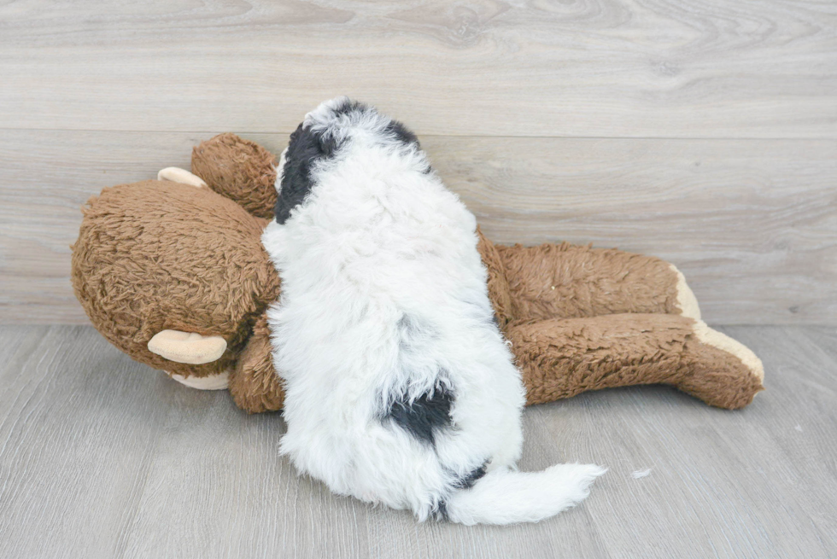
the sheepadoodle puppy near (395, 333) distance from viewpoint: 59.8 cm
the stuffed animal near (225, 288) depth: 64.8 cm
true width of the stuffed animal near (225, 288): 20.4 cm
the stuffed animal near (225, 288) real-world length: 56.0 cm
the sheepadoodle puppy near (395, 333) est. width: 15.9 cm
